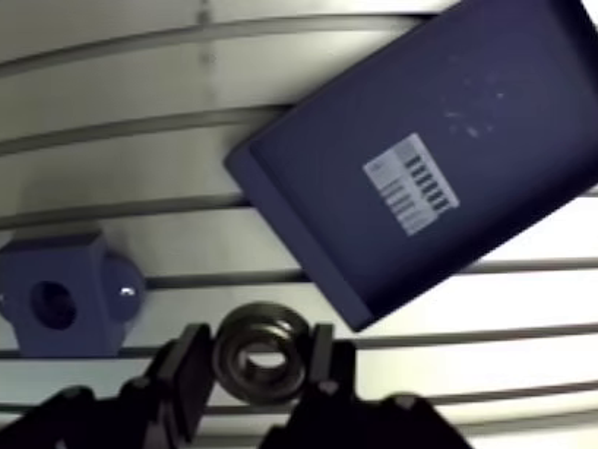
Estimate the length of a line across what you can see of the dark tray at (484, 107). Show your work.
Actual size ≈ 12.9 cm
Edges: (381, 50), (502, 242)
Size in the image = √((502 - 381)² + (242 - 50)²) = 227 px
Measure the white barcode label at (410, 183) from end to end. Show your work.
Actual size ≈ 4.9 cm
Edges: (389, 149), (434, 220)
Size in the image = √((434 - 389)² + (220 - 149)²) = 84 px
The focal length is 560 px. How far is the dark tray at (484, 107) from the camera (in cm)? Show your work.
Distance = focal length × actual size / size in the image = 560 × 12.9 / 227 = 31.8 cm
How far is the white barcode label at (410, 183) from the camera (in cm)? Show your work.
Distance = focal length × actual size / size in the image = 560 × 4.9 / 84 = 32.7 cm
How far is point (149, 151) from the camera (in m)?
0.305
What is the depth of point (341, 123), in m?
0.300
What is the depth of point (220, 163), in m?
0.311
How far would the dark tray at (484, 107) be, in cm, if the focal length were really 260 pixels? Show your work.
Distance = focal length × actual size / size in the image = 260 × 12.9 / 227 = 14.8 cm
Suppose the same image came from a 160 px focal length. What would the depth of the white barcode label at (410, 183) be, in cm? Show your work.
Distance = focal length × actual size / size in the image = 160 × 4.9 / 84 = 9.3 cm
